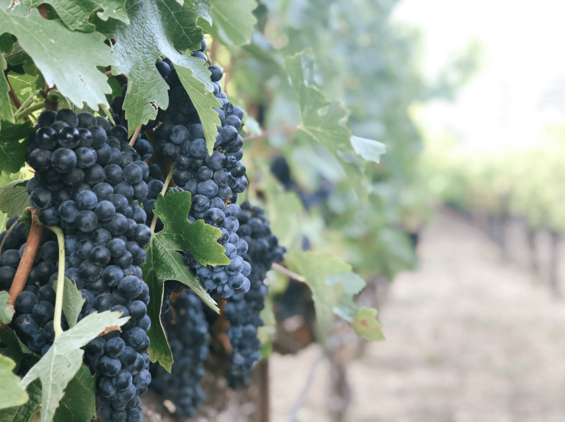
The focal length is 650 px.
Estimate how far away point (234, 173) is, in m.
0.489
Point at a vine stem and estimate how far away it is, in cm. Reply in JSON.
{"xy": [59, 281], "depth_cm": 42.9}
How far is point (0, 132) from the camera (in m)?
0.455
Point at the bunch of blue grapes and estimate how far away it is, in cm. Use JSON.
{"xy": [204, 174], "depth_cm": 47.4}
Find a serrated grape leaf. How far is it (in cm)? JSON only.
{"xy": [174, 261], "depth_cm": 47.8}
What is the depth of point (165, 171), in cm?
51.3
